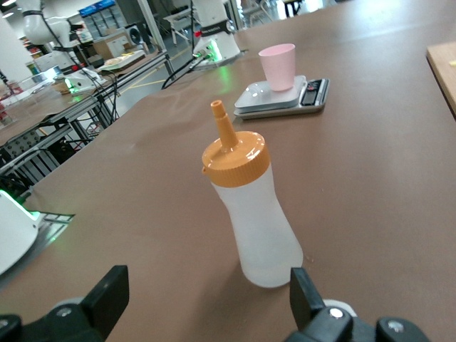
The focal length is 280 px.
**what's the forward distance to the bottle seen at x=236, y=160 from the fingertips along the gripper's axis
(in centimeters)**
4.7 cm

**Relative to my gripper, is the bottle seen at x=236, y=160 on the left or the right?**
right

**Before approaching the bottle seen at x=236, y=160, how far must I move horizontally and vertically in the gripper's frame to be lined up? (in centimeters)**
right by 1.6 cm, up by 6.3 cm

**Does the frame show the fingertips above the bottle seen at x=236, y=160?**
no

